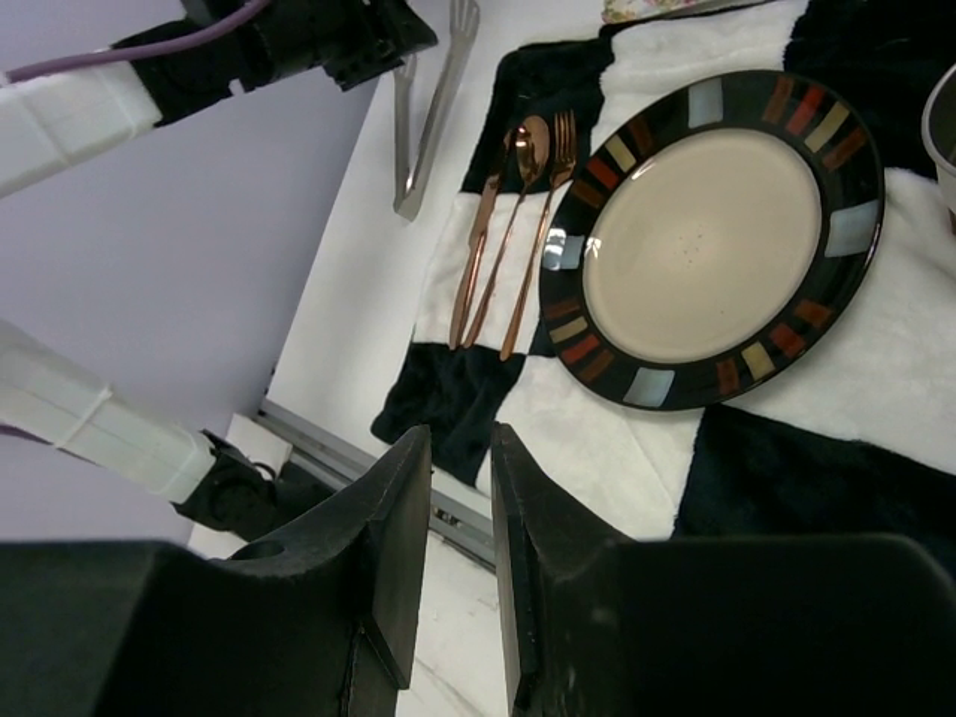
How far are you from the cup? Measure from the fingertips. Round it.
=> 23 cm
